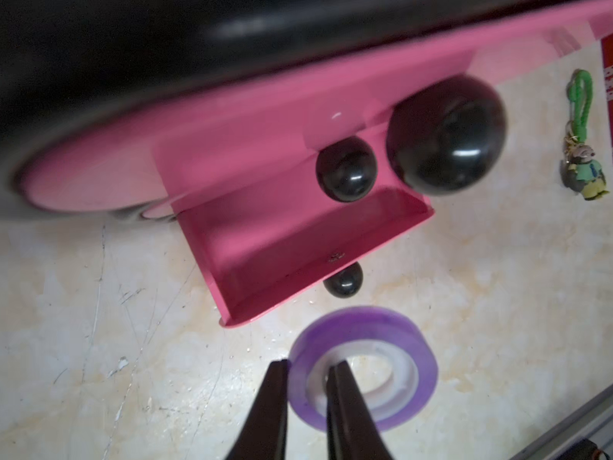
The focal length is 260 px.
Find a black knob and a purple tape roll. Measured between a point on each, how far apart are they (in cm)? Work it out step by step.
Black knob: at (446, 133), depth ≈ 6.2 cm
Purple tape roll: at (354, 331), depth ≈ 8.3 cm
Difference across the image ≈ 5.5 cm
Depth difference = 8.3 - 6.2 = 2.1 cm
Straight-line distance = √(difference across the image² + depth difference²) = √(5.5² + 2.1²) = 5.9 cm
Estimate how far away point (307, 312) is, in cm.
21.9
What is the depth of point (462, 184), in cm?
6.7
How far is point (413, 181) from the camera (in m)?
0.073
